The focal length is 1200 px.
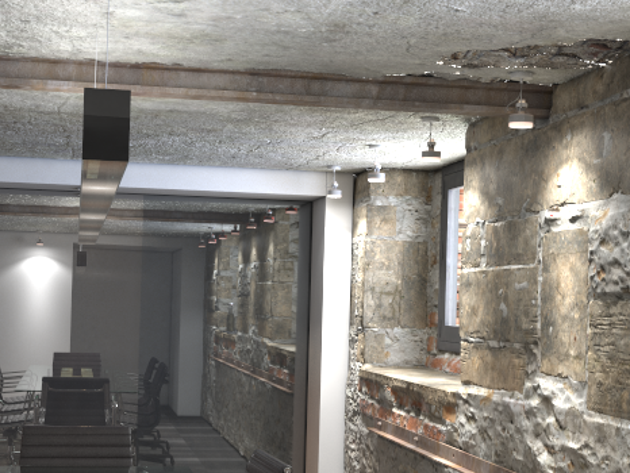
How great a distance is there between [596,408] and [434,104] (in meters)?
1.12

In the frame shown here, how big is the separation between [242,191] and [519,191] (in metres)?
2.67

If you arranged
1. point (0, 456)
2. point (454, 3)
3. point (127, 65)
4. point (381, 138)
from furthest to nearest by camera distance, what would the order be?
1. point (0, 456)
2. point (381, 138)
3. point (127, 65)
4. point (454, 3)

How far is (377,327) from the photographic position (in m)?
6.46

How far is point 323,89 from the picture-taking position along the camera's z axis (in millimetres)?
3932

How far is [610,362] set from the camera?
137 inches

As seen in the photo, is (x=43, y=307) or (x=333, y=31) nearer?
(x=333, y=31)

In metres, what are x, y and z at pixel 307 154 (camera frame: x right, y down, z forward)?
(-0.04, -0.41, 6.03)

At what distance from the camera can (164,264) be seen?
6.95 meters

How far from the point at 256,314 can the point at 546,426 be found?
3.33 metres

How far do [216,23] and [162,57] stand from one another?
497 millimetres

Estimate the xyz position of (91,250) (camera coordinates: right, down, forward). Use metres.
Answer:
(-1.29, 0.08, 6.90)

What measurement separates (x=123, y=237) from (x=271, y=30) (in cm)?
383

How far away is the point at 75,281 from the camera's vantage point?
270 inches

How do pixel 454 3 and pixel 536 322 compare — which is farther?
pixel 536 322

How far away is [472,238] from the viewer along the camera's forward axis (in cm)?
474

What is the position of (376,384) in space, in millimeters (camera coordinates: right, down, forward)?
(311, 749, 6044)

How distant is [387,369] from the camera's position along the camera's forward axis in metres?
6.28

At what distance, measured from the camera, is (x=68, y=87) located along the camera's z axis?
147 inches

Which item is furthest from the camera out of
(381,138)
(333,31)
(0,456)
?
(0,456)

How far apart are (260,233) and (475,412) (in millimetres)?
2730

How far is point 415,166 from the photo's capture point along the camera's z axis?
6440 mm

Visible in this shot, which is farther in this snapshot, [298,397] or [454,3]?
[298,397]
